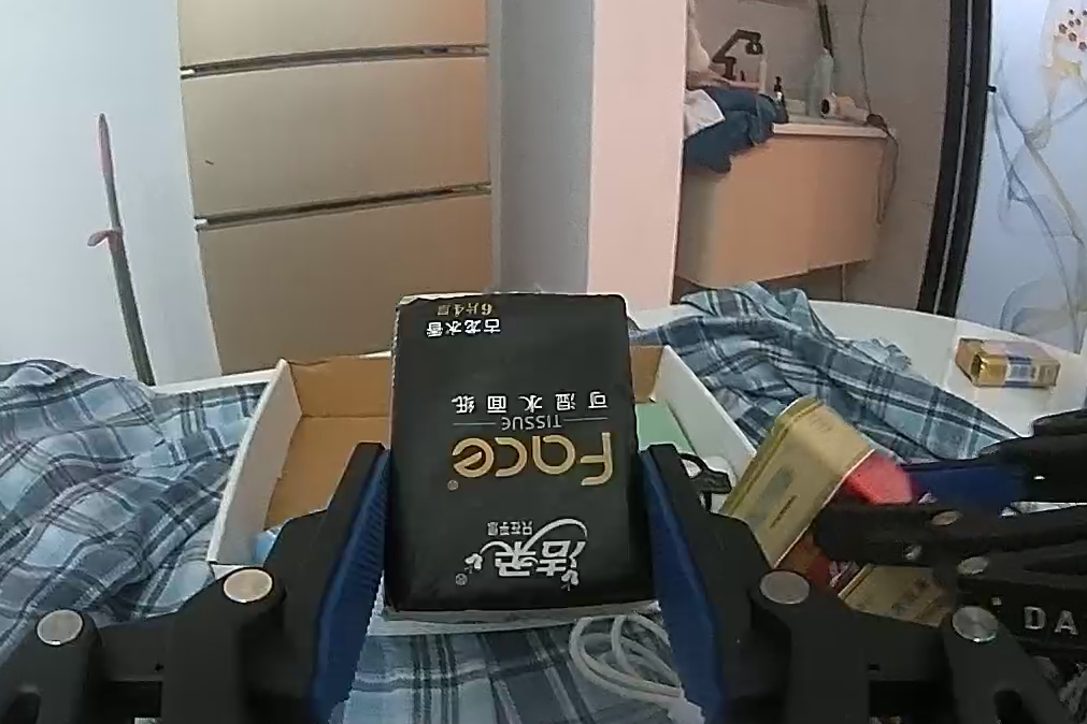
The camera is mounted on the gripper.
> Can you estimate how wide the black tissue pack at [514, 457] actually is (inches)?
Probably around 1.7 inches.
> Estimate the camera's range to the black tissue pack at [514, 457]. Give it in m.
The black tissue pack at [514, 457] sits about 0.113 meters away.
